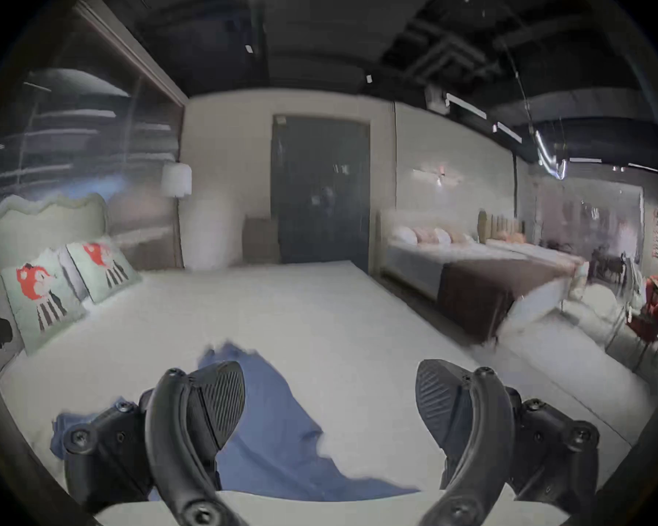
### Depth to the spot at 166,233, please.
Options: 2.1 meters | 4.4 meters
2.1 meters

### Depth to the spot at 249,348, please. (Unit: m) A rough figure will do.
0.5 meters

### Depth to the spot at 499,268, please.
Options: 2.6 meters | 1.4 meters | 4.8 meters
1.4 meters

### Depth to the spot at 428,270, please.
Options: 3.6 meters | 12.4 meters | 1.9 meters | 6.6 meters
1.9 meters

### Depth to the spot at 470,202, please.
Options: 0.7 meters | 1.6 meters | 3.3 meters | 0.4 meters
3.3 meters

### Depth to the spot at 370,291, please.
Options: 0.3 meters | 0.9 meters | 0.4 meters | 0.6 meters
0.9 meters

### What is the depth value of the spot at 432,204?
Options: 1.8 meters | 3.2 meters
3.2 meters

